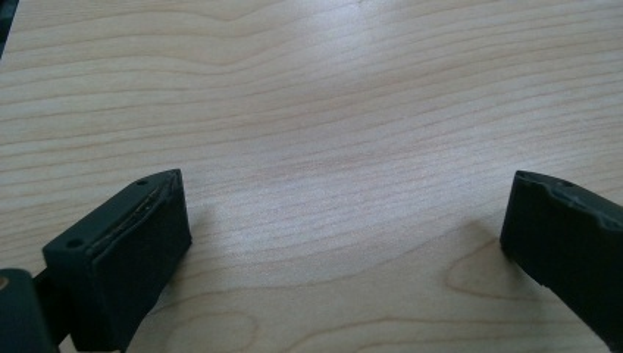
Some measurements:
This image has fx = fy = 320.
Input: please estimate depth for the spot at (x=538, y=161)
A: 5.9 cm
B: 3.4 cm
C: 10.4 cm
D: 1.9 cm
Output: C: 10.4 cm
Input: The spot at (x=163, y=66) or the spot at (x=450, y=306), which one's closer?
A: the spot at (x=163, y=66)
B: the spot at (x=450, y=306)
Output: B: the spot at (x=450, y=306)
Input: Checking: how far is the spot at (x=303, y=133) from my camera right now?
A: 10.9 cm
B: 17.3 cm
C: 27.2 cm
D: 42.9 cm
Output: A: 10.9 cm
Input: Is it more than 28 cm from the camera to the spot at (x=582, y=53)?
A: No
B: Yes
Output: A: No
Input: Now find how far the spot at (x=538, y=161) is from the spot at (x=110, y=186).
A: 14.0 cm
B: 24.2 cm
Output: A: 14.0 cm
Input: Is distance camera to the spot at (x=110, y=186) smaller than 4.1 cm?
A: No
B: Yes
Output: A: No
